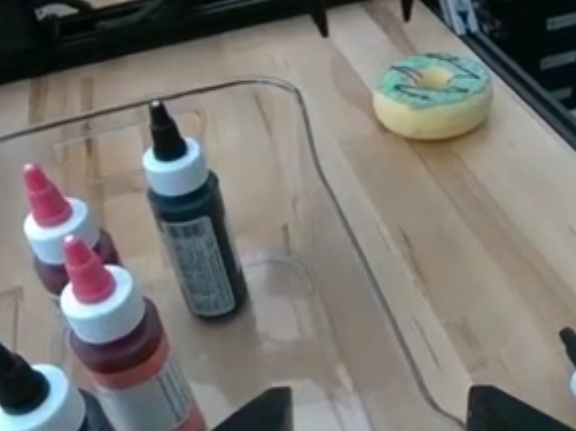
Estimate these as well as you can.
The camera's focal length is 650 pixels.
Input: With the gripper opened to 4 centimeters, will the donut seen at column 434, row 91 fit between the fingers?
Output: no
